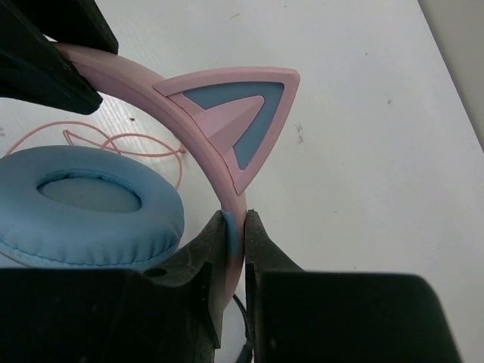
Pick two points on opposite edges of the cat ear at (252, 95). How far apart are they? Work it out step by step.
True size: about 3.9 cm
Edge pixels: (203, 134), (286, 69)
Size in pixels = sqrt((286 - 203)^2 + (134 - 69)^2) = 105 px
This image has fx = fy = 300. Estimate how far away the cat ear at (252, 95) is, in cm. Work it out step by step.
Distance from the camera = focal length * true size / size in pixels = 300 * 3.9 / 105 = 11.1 cm
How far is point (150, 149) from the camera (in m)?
0.343
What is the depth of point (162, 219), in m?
0.133
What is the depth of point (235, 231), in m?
0.119
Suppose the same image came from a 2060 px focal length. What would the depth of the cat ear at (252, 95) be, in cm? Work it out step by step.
Distance from the camera = focal length * true size / size in pixels = 2060 * 3.9 / 105 = 76.5 cm
